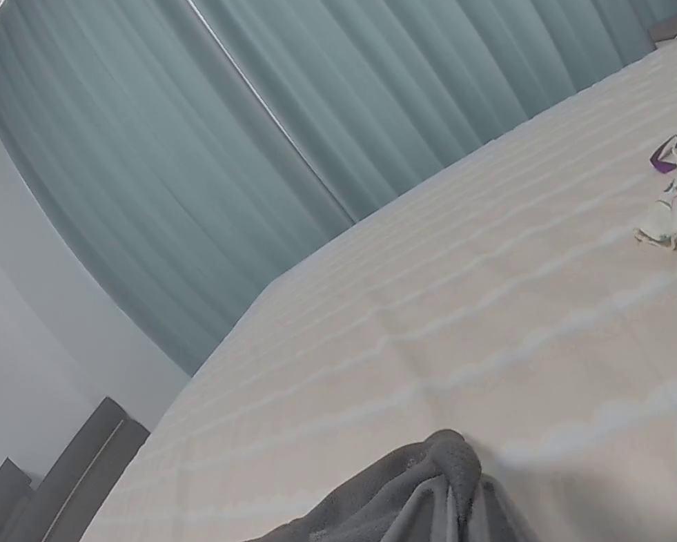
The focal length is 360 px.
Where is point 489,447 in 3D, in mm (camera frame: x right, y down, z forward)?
(75, 93, 162)

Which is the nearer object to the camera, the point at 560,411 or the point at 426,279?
the point at 560,411

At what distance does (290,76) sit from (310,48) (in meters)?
0.134

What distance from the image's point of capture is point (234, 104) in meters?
1.393

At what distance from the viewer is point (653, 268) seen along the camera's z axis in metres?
0.162

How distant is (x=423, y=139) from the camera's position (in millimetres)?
1326

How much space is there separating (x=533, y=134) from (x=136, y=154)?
5.405 feet

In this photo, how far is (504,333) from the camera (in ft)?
0.745

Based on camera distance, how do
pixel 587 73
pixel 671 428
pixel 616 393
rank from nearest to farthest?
pixel 671 428
pixel 616 393
pixel 587 73

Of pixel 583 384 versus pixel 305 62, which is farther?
pixel 305 62

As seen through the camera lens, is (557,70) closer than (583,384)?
No

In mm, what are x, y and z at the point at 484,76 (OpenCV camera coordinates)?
(496, -729, 1154)

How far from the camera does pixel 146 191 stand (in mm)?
1676

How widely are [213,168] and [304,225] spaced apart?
46.8cm

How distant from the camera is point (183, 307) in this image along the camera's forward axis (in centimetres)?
200.3

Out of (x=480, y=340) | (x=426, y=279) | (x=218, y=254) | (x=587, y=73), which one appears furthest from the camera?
(x=218, y=254)

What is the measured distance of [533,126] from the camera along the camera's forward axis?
2.356 ft

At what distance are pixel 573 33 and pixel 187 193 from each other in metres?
1.711

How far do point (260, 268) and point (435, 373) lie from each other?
5.090 ft

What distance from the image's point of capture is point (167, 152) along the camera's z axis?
1.553m

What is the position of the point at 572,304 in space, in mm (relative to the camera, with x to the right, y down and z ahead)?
(149, 21, 197)

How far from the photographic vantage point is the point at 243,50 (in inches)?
52.20

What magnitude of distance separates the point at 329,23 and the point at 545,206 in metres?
1.261
